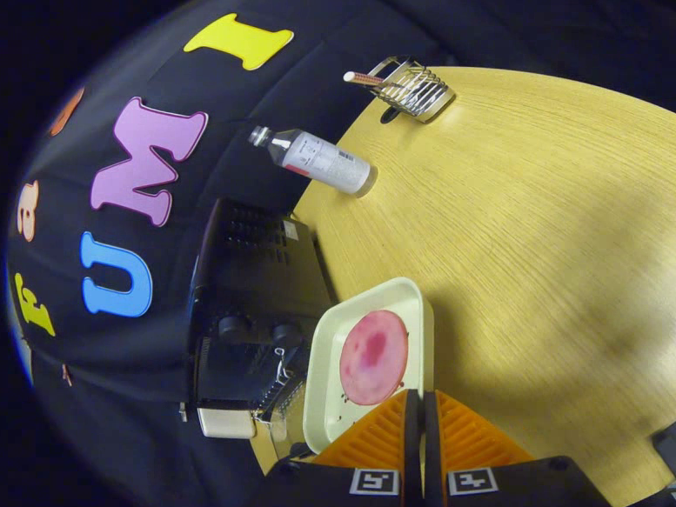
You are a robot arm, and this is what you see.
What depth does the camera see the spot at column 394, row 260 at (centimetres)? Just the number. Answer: 31.6
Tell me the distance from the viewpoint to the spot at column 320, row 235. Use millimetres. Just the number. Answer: 495
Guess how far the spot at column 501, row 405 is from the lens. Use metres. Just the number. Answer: 0.162
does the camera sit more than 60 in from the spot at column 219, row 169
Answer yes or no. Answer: No.
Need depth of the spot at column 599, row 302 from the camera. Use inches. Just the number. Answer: 5.0
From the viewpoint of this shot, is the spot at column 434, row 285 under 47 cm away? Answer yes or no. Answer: Yes.
